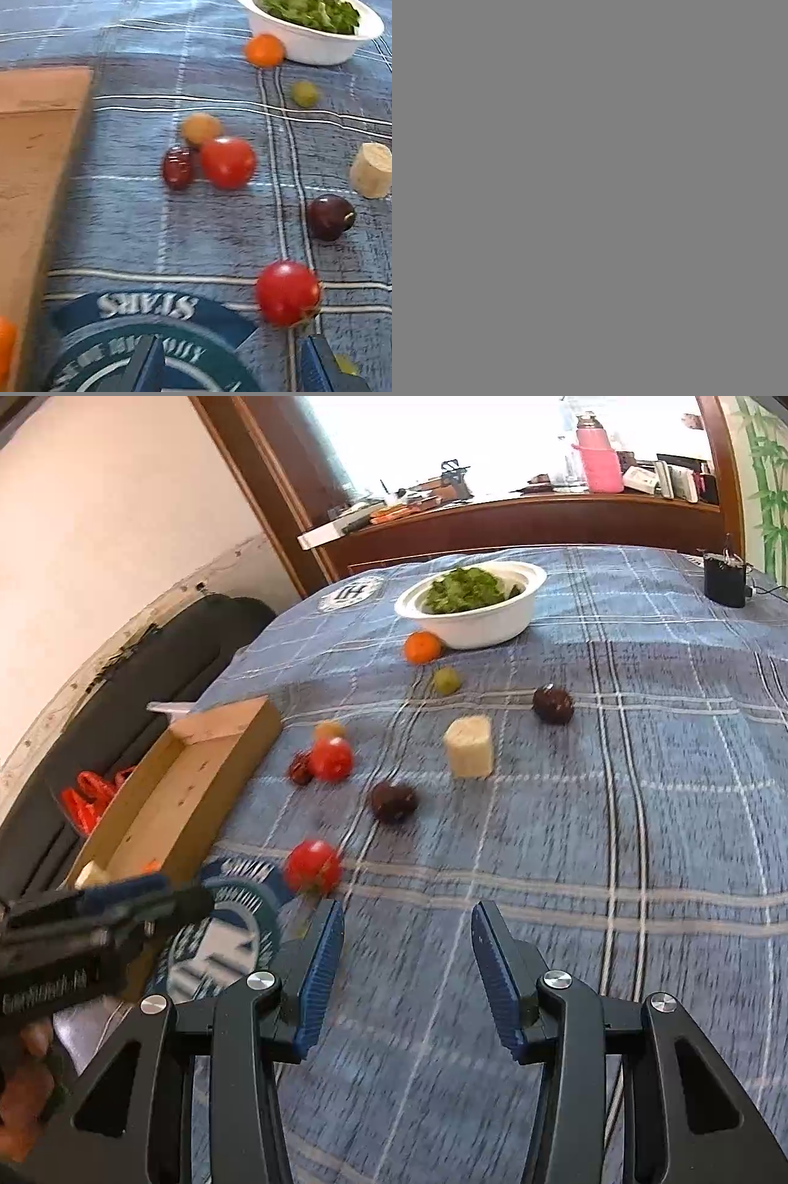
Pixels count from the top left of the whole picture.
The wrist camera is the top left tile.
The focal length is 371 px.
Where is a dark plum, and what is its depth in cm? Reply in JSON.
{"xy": [329, 216], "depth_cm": 20.8}
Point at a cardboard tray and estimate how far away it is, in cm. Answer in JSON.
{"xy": [58, 191], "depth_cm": 18.3}
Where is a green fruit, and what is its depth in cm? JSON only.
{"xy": [304, 92], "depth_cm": 27.8}
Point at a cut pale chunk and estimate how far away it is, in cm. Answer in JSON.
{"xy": [374, 169], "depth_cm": 22.6}
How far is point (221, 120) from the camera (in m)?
0.263
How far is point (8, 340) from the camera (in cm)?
13.9
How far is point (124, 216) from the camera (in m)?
0.213
